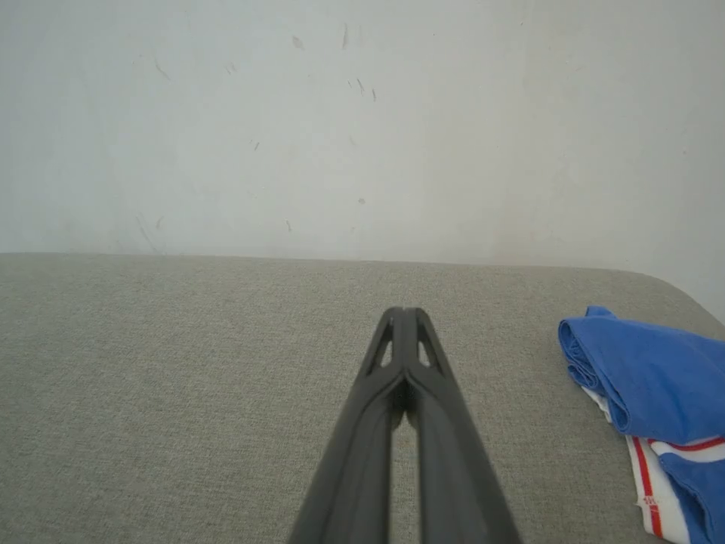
In this image, which is closer: the spot at pixel x=101, y=335 or the garment located at x=711, y=409? Answer: That would be the garment located at x=711, y=409.
Between the spot at pixel x=152, y=109 and the spot at pixel x=319, y=347, which is at greater depth? Answer: The spot at pixel x=152, y=109, I'd say.
How far would I have to move to get from the spot at pixel x=319, y=347 to the garment located at x=711, y=409 in a straight line? Answer: Roughly 285 millimetres in a straight line.
Find the distance between the spot at pixel x=392, y=254 and the spot at pixel x=101, y=335. Answer: ~409 millimetres
Work out how far the spot at pixel x=217, y=182 is from the camera's viewpoint. Answer: I'd estimate 639 millimetres.
Could you estimate how far the spot at pixel x=392, y=254 is from the camera? Answer: 636 millimetres or so.
